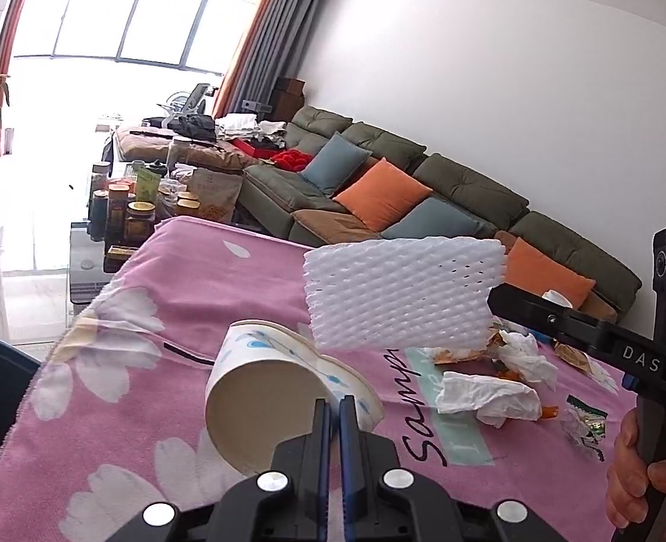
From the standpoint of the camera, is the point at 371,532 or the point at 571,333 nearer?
the point at 371,532

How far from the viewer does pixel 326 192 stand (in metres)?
2.281

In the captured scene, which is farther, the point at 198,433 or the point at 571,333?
the point at 198,433

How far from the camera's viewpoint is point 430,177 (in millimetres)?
2047

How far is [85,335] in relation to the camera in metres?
0.217

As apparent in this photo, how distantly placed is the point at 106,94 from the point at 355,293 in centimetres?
498.7

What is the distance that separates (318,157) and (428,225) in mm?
1032

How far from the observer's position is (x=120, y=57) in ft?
11.572

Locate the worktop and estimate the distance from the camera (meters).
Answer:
(100, 406), 0.173 meters

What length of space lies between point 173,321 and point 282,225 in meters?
1.737

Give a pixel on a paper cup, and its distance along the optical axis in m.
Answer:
(268,401), 0.124 m

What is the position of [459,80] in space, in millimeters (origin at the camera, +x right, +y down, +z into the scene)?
(833, -1294, 2120)

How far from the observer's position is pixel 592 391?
17.12 inches

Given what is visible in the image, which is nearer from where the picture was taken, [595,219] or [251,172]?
[595,219]

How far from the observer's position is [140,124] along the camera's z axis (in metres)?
2.698

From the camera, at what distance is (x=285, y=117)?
134.19 inches

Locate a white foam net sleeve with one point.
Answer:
[401,293]

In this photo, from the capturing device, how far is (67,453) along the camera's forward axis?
0.449 ft

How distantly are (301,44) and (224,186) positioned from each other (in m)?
3.196

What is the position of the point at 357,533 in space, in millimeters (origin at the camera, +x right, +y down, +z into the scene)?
(5, 55, 63)
